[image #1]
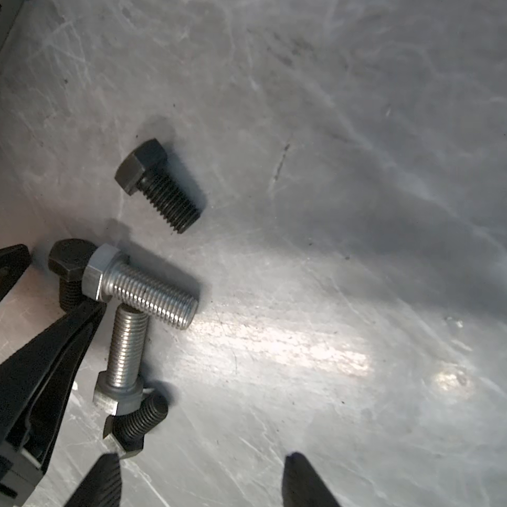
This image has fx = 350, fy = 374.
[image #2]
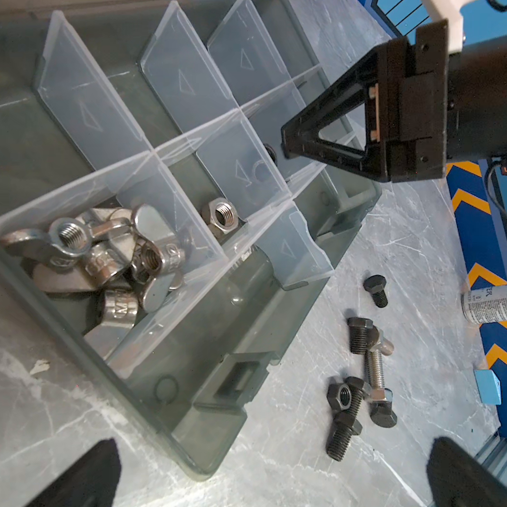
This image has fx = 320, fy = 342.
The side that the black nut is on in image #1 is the left.
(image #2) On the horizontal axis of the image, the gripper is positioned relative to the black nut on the left.
